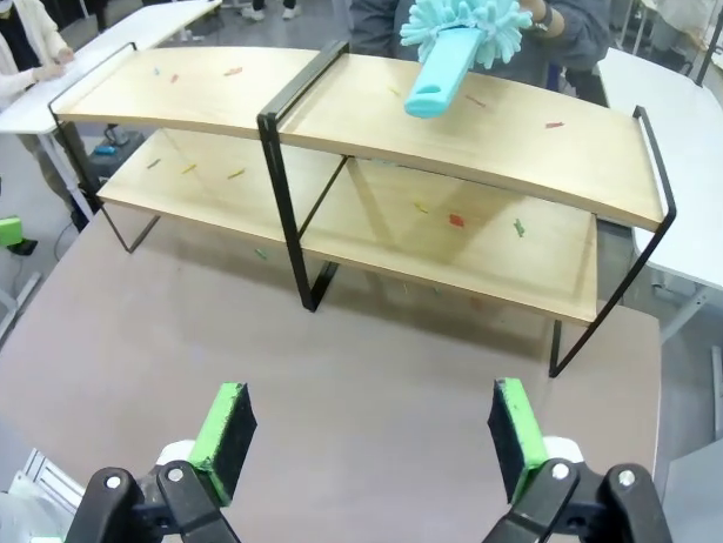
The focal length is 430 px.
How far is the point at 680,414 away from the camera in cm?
128.9

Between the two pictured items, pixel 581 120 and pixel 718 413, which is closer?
pixel 581 120

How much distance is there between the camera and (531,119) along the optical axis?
0.41 meters

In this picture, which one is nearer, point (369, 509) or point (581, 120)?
point (581, 120)

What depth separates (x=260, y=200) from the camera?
2.009 ft

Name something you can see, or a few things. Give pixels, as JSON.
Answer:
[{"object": "soft duster", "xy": [459, 26]}]

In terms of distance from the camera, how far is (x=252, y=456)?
544mm

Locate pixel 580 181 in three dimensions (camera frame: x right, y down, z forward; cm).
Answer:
(20.4, -8.4, 35.4)

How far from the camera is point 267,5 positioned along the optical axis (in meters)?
3.71

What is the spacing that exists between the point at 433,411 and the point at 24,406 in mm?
728

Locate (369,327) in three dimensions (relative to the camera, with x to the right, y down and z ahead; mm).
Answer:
(13, 87, 659)

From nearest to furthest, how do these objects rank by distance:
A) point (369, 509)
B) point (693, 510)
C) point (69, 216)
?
point (369, 509)
point (693, 510)
point (69, 216)

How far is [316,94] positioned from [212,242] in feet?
1.41

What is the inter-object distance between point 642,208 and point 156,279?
761 mm

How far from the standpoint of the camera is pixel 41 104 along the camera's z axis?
4.252ft

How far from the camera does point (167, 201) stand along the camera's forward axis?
621mm

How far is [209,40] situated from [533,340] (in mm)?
3764

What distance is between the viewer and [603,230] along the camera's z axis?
180.4 cm
